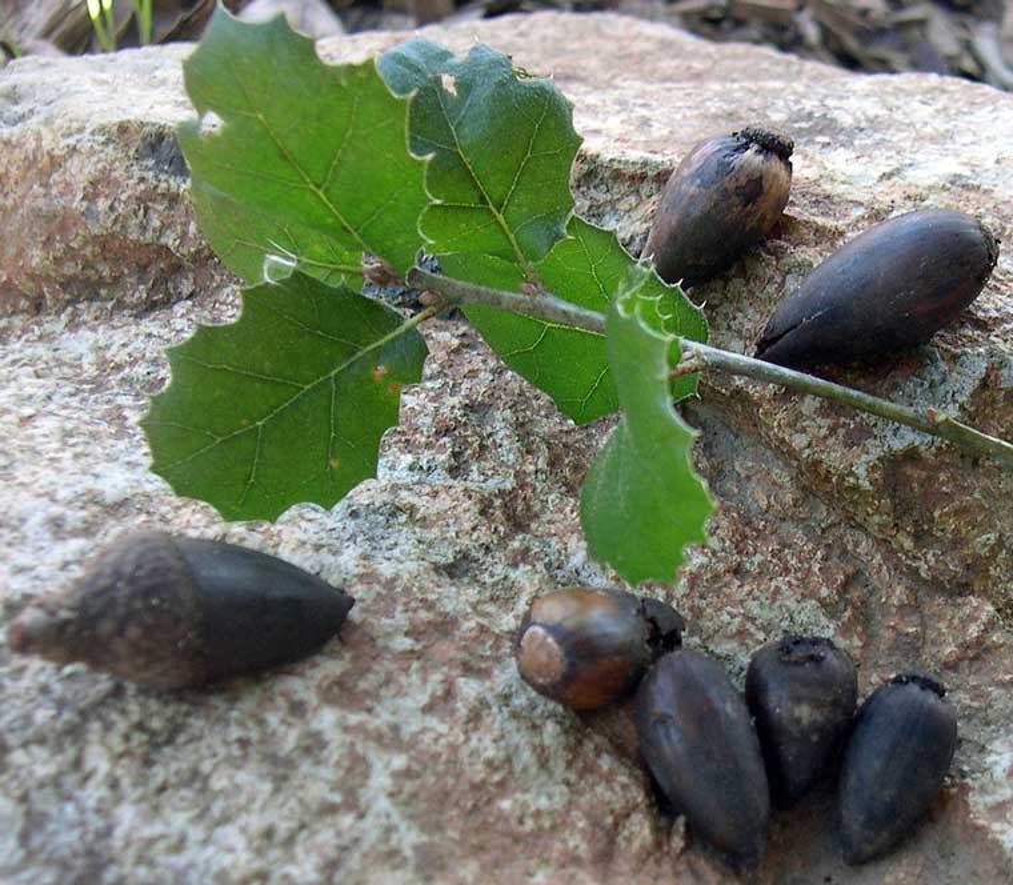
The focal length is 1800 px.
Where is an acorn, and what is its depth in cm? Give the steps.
Location: (183, 613)
Opposite edges: (9, 627), (353, 603)
Span in the image = sqrt((353 - 9)**2 + (627 - 603)**2) = 345 px
True span ~ 3.7 cm
Depth = focal length * true span / span in the image = 1800 * 3.7 / 345 = 19.3 cm
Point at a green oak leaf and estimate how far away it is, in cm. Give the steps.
Location: (644, 452)
Opposite edges: (639, 268), (644, 580)
Span in the image = sqrt((644 - 639)**2 + (580 - 268)**2) = 312 px
True span ~ 3.4 cm
Depth = focal length * true span / span in the image = 1800 * 3.4 / 312 = 19.6 cm
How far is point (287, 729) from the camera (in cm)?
19.6
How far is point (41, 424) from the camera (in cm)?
24.1
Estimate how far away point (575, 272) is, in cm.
23.0
